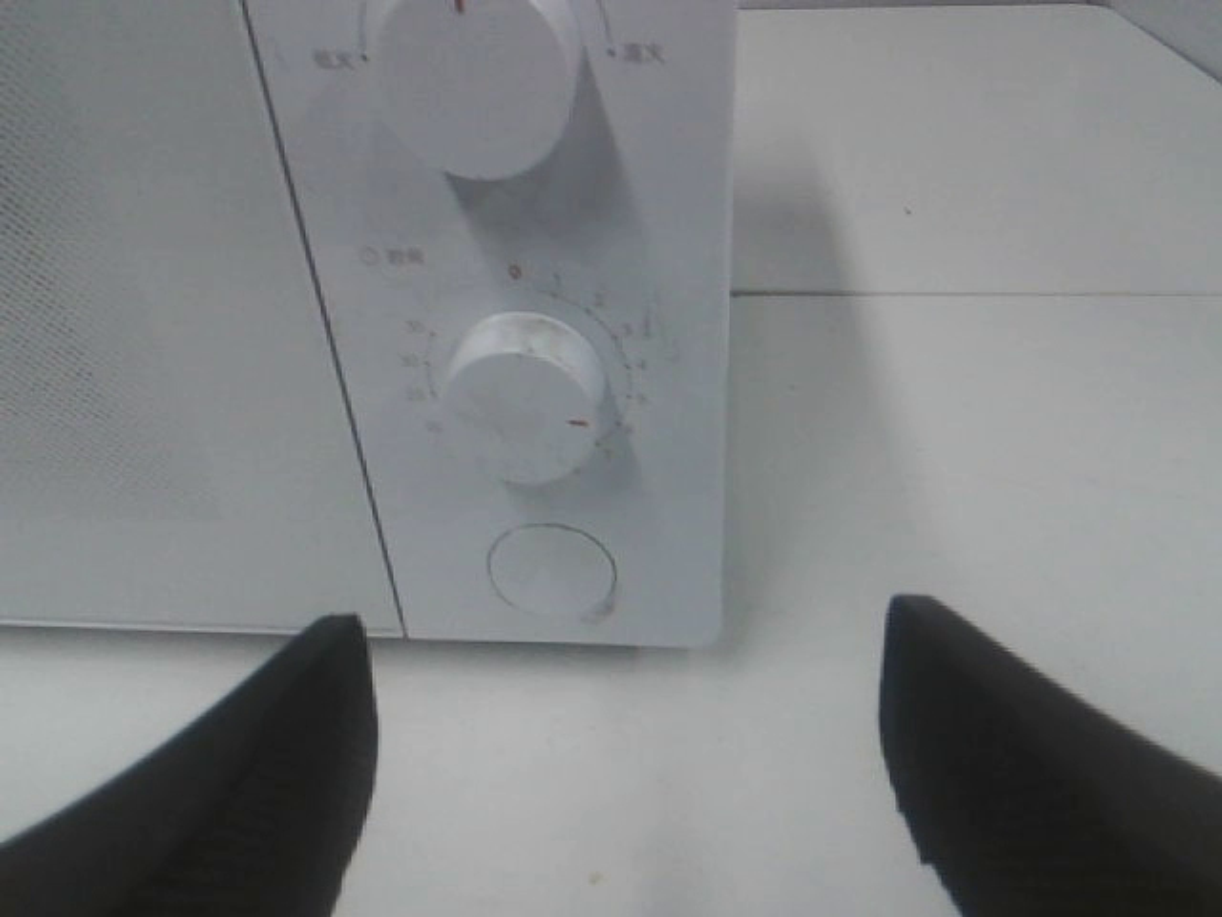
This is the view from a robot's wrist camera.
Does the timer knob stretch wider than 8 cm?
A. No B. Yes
A
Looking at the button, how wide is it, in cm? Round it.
3 cm.
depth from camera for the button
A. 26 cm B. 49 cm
A
